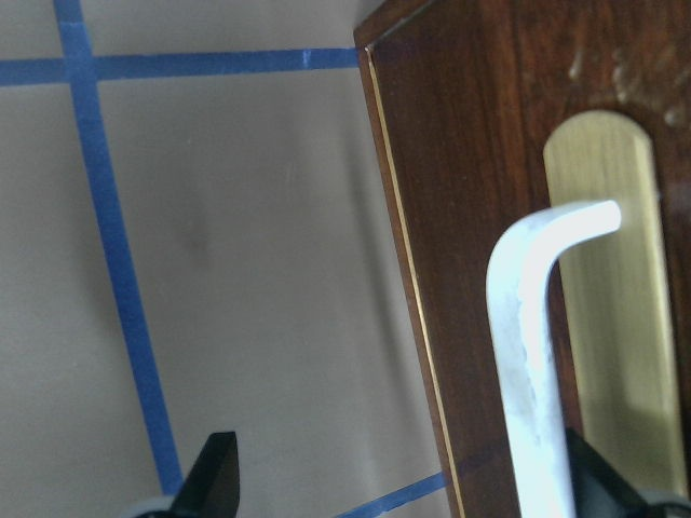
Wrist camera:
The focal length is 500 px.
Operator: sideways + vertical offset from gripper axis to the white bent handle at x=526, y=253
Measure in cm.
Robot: The move is 3.0 centimeters to the right and 6.4 centimeters up.
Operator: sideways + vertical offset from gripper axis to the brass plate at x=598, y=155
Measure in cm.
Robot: The move is 5.1 centimeters to the right and 8.7 centimeters up.
